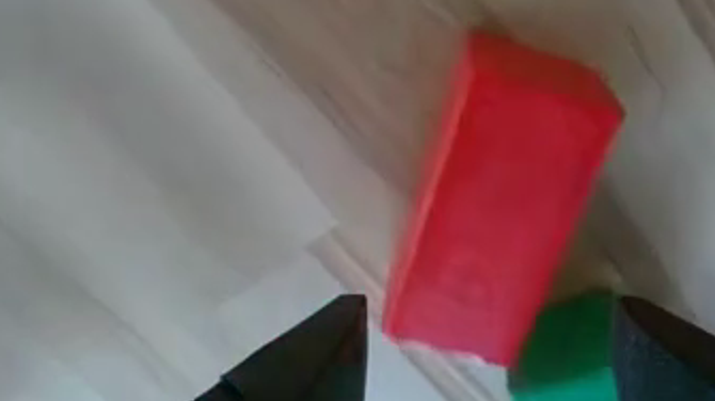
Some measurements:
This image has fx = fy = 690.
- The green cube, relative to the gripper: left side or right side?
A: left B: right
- B: right
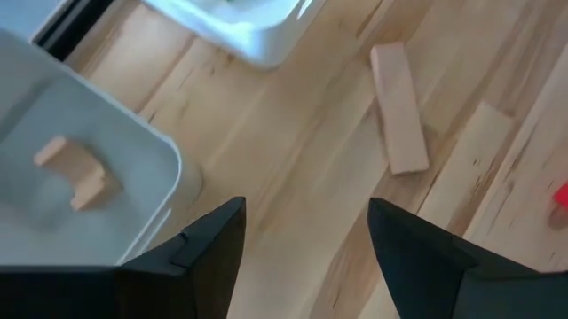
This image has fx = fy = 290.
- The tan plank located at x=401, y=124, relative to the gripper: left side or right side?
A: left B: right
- B: right
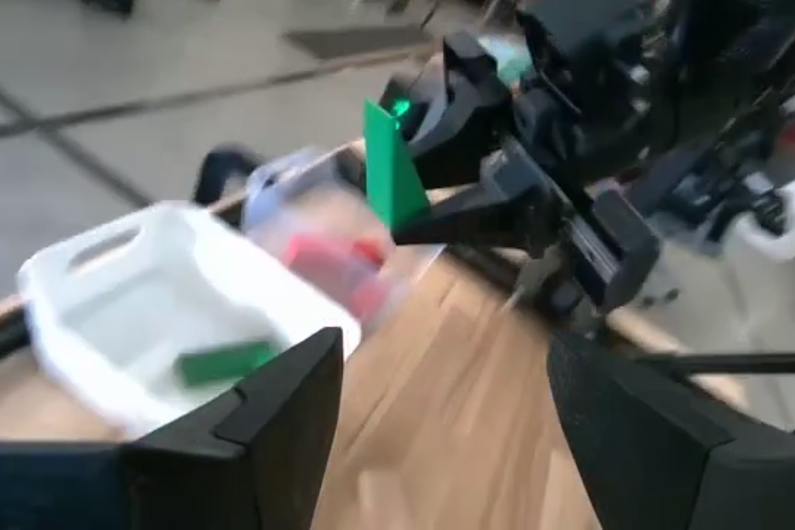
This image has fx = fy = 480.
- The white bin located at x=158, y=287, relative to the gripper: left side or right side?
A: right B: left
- B: left
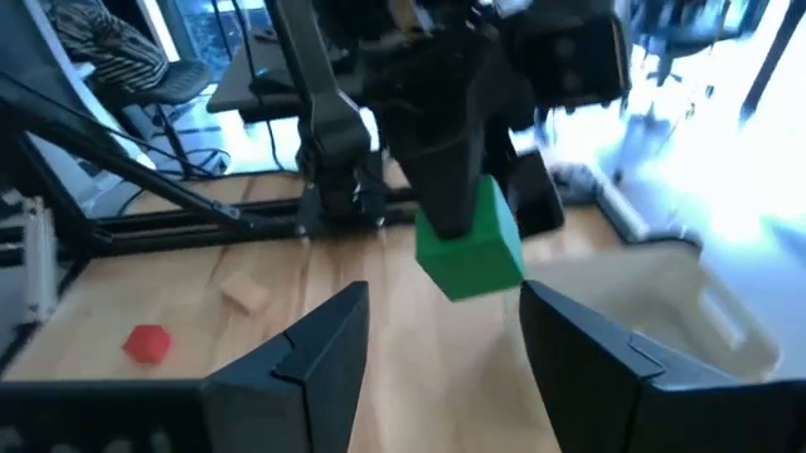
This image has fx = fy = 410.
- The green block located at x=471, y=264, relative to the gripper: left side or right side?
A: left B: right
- B: right
